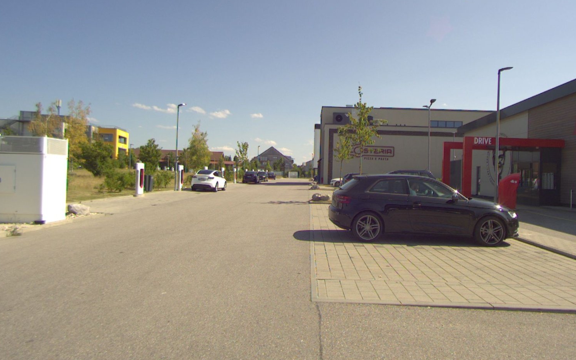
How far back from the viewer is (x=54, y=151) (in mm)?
10952

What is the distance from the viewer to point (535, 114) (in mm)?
22030

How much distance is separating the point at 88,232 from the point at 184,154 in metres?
57.4

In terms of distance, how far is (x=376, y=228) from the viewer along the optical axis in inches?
319

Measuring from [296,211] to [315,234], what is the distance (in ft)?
14.8

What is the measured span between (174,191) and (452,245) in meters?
20.7

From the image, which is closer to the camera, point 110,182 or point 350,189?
point 350,189

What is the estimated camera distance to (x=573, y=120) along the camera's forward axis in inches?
729

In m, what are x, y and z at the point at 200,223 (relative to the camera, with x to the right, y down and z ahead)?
(-2.37, 1.13, 10.37)

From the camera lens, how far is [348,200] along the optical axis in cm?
803

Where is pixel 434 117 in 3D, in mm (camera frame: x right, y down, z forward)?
(18485, -7618, 47440)

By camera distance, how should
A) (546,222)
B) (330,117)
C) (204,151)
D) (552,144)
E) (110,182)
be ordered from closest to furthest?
(546,222) → (552,144) → (110,182) → (330,117) → (204,151)

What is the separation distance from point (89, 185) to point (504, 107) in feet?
92.9

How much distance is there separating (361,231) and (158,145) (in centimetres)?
5537

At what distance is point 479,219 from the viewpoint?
7.93 meters

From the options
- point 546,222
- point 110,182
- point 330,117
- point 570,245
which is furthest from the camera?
point 330,117

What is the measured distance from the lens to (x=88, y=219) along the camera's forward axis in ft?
37.4

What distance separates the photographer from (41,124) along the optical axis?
144 ft

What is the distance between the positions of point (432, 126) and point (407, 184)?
127 ft

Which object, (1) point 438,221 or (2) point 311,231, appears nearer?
(1) point 438,221

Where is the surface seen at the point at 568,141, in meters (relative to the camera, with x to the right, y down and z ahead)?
(14.48, -1.91, 19.20)

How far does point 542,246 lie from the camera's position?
7751 millimetres

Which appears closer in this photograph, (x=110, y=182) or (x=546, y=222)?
(x=546, y=222)
